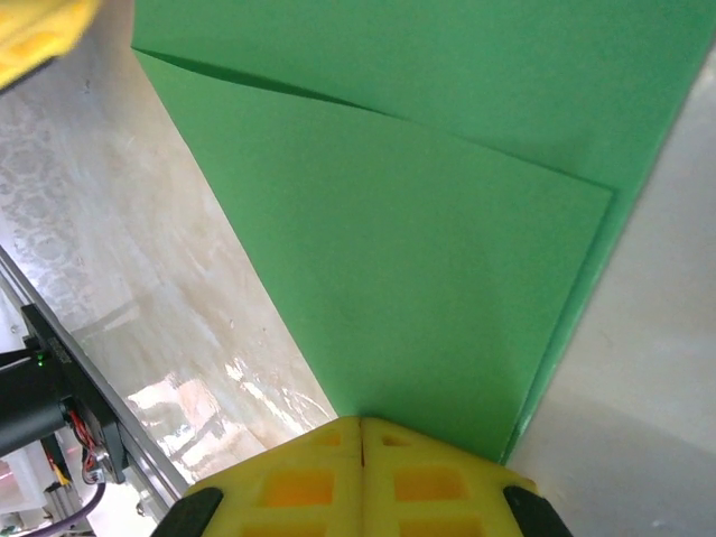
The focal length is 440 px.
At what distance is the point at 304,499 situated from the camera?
0.07 metres

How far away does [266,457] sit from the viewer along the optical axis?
0.07 m

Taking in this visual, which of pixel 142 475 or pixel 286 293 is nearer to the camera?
pixel 286 293

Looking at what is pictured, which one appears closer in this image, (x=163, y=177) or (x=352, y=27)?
(x=352, y=27)

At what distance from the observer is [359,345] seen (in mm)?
84

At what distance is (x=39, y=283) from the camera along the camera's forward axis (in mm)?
346

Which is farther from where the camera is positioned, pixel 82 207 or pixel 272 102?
pixel 82 207

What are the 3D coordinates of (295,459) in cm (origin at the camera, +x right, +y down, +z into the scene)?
(-1.0, 3.1, 7.2)

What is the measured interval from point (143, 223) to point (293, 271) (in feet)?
0.27

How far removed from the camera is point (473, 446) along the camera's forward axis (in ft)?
0.24

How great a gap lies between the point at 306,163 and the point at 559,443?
0.06 m

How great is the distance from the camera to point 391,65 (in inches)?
2.38

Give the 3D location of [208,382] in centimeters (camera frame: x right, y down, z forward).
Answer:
(-5.1, 3.9, 15.0)

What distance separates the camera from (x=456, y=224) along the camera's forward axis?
0.06 m

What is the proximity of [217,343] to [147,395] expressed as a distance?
0.11 meters

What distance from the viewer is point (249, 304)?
11.2cm

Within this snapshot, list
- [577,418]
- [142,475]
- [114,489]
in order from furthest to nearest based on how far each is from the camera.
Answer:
1. [114,489]
2. [142,475]
3. [577,418]

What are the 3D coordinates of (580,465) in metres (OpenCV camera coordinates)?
(0.031, 0.027, 0.060)

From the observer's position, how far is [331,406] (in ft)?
0.33

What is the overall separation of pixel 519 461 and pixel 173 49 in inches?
4.14

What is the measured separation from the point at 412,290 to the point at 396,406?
2.6 centimetres

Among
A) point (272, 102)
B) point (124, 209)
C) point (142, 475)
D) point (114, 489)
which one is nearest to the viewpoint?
point (272, 102)

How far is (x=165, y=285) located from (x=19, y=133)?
0.16 m
